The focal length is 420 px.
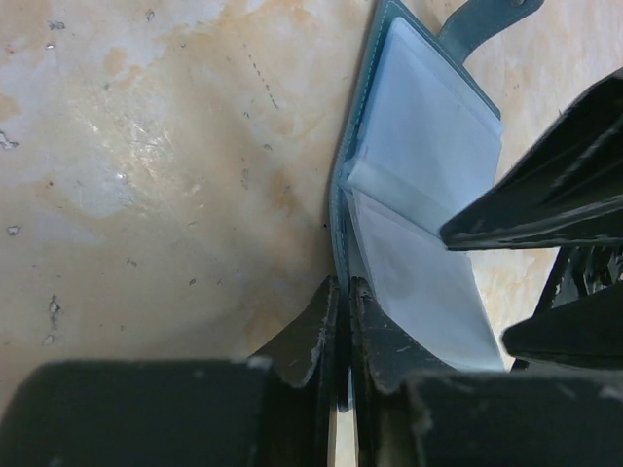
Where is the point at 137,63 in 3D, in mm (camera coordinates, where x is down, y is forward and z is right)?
(-43, 110, -44)

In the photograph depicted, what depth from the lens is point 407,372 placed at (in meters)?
0.07

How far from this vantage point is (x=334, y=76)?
153 millimetres

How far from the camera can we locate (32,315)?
99mm

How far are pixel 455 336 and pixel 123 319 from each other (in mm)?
120

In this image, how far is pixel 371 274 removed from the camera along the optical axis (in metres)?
0.14

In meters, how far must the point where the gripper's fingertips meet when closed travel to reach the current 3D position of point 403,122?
0.07

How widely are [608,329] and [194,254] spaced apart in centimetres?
16.0

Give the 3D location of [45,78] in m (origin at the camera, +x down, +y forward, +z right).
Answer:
(-0.035, 0.098, -0.059)

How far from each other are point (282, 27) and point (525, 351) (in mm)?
155

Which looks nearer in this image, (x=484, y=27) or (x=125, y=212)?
(x=125, y=212)

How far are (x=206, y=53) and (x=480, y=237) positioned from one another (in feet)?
0.34

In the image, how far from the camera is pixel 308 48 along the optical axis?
14.4 centimetres

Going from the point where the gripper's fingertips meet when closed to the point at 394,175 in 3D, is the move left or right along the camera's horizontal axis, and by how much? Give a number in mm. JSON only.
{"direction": "right", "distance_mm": 21}

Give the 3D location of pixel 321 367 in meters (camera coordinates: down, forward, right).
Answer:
(0.023, 0.074, 0.002)

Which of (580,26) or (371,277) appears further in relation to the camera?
(580,26)

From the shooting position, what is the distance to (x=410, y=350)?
0.08 metres

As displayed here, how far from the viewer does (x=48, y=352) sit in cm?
10.1

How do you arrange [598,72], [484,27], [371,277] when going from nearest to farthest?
[371,277] < [484,27] < [598,72]

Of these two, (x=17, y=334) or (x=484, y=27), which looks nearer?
(x=17, y=334)

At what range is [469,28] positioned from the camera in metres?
0.19

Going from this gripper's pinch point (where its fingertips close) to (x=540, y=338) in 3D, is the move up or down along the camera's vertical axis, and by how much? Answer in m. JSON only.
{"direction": "down", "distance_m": 0.026}

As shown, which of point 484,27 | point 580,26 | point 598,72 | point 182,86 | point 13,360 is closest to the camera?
point 13,360

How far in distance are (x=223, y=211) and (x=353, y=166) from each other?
52 mm

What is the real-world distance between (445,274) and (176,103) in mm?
123

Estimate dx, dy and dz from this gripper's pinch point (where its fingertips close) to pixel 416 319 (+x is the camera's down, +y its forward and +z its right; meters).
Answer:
(0.012, 0.003, 0.027)

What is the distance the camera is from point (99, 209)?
10.6 cm
